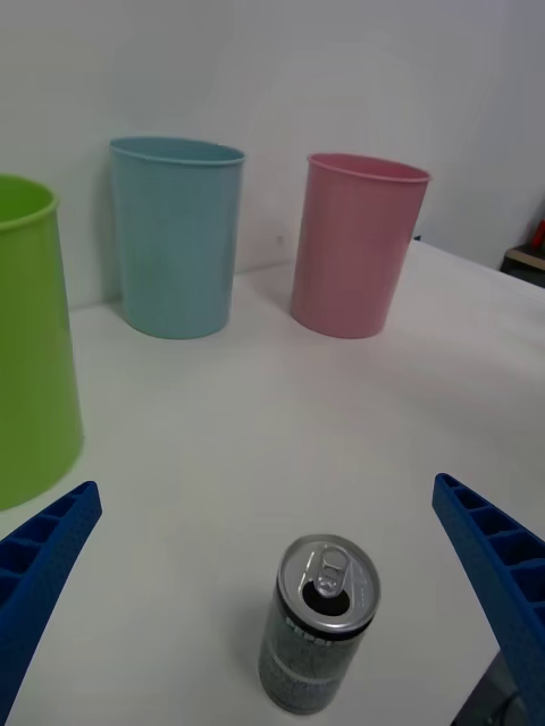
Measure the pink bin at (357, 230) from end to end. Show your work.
Physical span ≈ 27.1 cm
Opposite edges: (345, 336), (371, 158)
Apparent span = √((371 - 345)² + (336 - 158)²) = 180 px
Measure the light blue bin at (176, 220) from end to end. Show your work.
Physical span ≈ 26.7 cm
Opposite edges: (177, 138), (177, 337)
Apparent span = 337 - 138 = 199 px
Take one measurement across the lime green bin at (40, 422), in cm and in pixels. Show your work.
Physical span ≈ 24.6 cm
Opposite edges: (41, 185), (41, 491)
Apparent span = 491 - 185 = 306 px
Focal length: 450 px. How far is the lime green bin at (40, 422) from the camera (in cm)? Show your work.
Distance = focal length · physical span / apparent span = 450 · 24.6 / 306 = 36.2 cm
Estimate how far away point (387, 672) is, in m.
0.28
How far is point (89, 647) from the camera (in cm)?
27.8
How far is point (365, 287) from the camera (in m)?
0.61
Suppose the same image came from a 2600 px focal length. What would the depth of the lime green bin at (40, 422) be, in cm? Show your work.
Distance = focal length · physical span / apparent span = 2600 · 24.6 / 306 = 209.0 cm
